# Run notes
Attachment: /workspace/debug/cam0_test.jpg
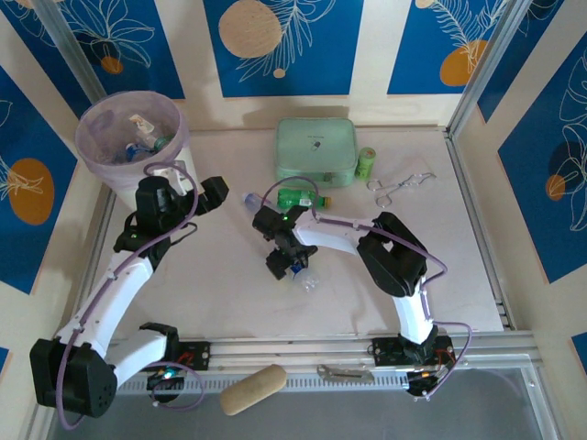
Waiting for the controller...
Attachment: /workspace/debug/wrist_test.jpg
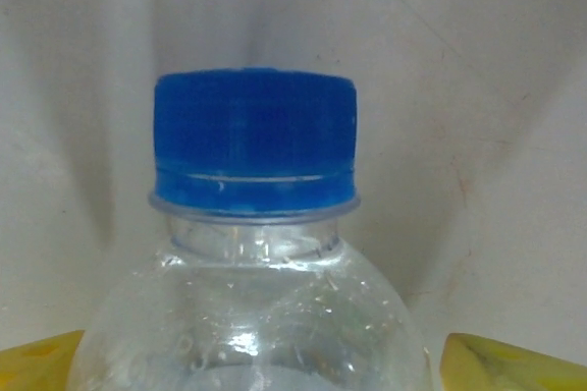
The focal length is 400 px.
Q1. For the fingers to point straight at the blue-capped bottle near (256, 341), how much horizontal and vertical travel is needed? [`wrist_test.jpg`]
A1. left by 0.3 cm, then up by 2.0 cm

